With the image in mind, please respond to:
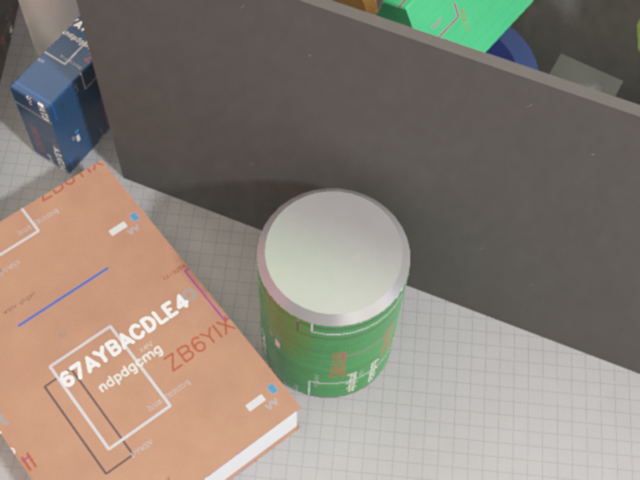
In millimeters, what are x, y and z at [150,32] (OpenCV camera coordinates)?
(-80, -98, 514)

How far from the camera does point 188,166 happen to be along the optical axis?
0.616 metres

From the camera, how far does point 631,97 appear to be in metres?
0.696

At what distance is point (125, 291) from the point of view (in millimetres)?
590

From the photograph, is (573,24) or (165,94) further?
(573,24)

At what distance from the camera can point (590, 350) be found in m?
0.611

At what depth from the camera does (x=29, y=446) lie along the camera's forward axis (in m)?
0.549

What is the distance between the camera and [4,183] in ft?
2.162

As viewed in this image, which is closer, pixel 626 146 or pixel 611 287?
pixel 626 146

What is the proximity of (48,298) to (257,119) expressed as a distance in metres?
0.154

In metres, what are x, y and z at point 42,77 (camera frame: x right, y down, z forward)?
(-0.156, -0.091, 0.610)

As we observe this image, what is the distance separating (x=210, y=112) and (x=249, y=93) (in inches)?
1.47

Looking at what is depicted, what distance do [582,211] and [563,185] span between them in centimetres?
2.0

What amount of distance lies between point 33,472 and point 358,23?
0.277m

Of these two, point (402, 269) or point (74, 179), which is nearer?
point (402, 269)

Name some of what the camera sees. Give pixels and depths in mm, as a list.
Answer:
- can (330,290): 510 mm

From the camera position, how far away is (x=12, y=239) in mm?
603

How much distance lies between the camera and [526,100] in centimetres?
44.6
